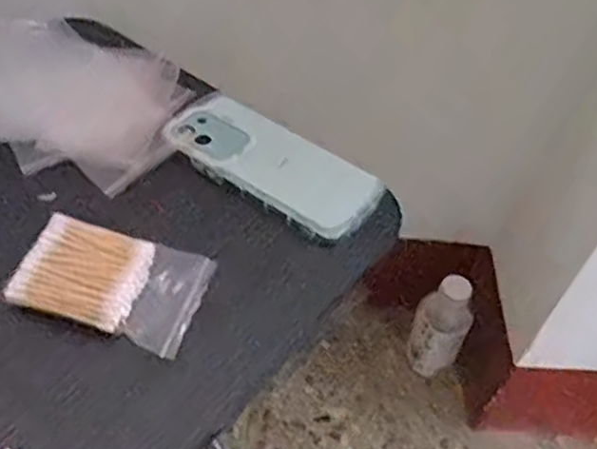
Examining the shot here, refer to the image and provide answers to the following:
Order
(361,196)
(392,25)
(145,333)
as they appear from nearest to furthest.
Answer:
(145,333), (361,196), (392,25)

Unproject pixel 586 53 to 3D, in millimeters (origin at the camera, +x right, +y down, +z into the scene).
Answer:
(220, -131, 531)

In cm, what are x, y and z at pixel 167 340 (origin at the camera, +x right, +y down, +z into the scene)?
(-7.9, 7.0, 41.7)

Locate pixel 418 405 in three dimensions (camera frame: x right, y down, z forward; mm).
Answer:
(167, 252, 962)

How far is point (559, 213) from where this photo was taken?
2.292ft

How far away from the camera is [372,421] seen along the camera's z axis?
0.94 meters

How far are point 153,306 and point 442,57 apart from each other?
14.85 inches

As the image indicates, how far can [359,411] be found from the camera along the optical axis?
947 millimetres

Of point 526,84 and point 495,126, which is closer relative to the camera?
point 526,84

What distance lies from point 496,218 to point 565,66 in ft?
0.76

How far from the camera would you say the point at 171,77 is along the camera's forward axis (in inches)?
22.81

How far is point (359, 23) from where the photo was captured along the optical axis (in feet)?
2.19

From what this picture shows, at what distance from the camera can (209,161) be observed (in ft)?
1.68

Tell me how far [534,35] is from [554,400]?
0.55m

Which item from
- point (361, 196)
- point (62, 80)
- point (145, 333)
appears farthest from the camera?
point (62, 80)

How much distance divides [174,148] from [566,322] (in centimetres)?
49.7

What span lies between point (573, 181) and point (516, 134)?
0.07 m

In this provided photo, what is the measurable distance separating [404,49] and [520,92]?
120 mm

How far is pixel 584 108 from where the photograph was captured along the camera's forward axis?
0.58 meters

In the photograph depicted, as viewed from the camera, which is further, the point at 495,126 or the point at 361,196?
the point at 495,126

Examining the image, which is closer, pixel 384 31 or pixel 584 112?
pixel 584 112

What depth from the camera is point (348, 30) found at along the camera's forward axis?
69.0cm

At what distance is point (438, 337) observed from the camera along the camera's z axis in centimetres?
91.0
